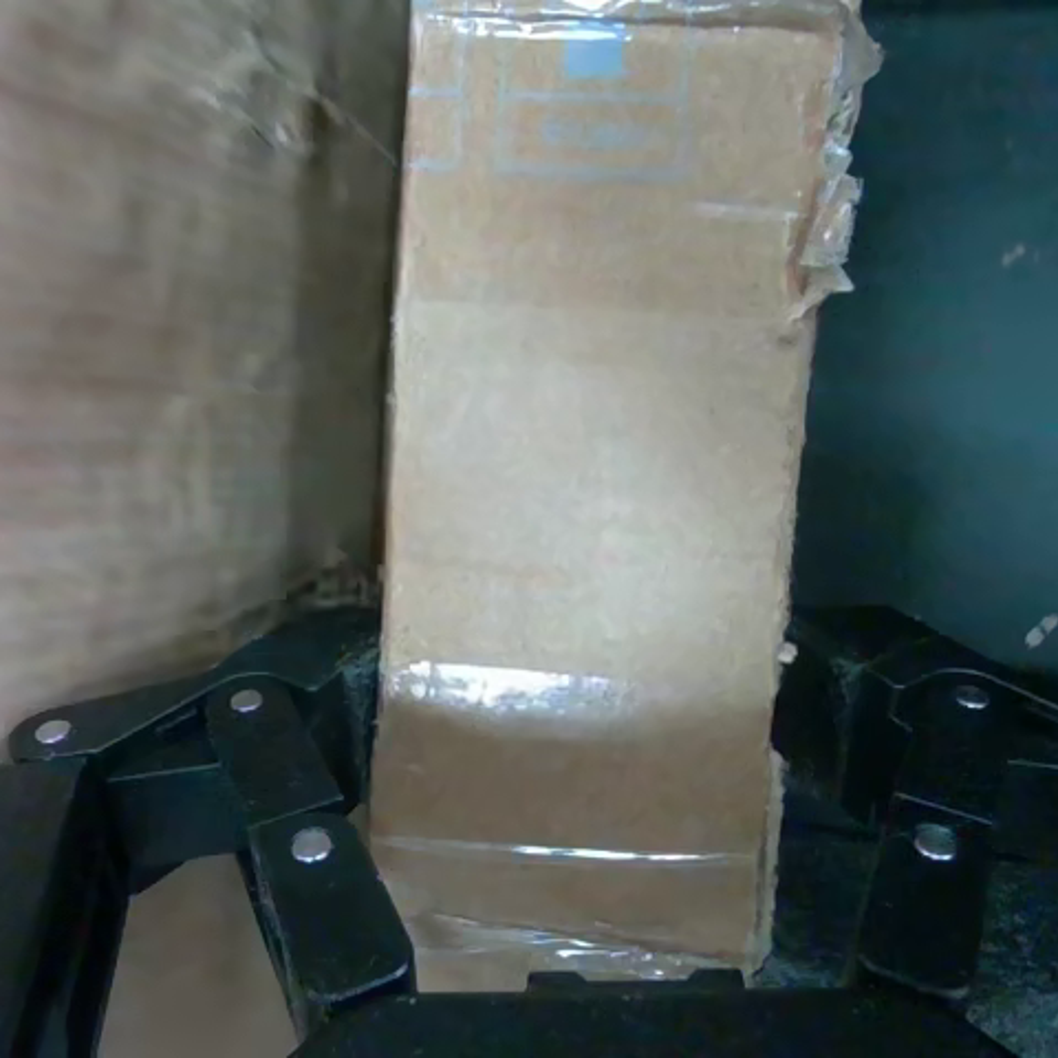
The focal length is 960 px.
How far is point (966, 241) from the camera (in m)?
0.238
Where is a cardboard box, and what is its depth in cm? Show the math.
Pixel: (629, 188)
Opposite edges: (390, 480), (793, 504)
Size in the image = sqrt((793 - 390)**2 + (504 - 480)**2) = 404 px
Actual size ~ 5.4 cm
Distance from the camera = focal length * actual size / size in the image = 960 * 5.4 / 404 = 12.8 cm
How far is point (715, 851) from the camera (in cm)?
13.4
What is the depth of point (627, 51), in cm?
12.3
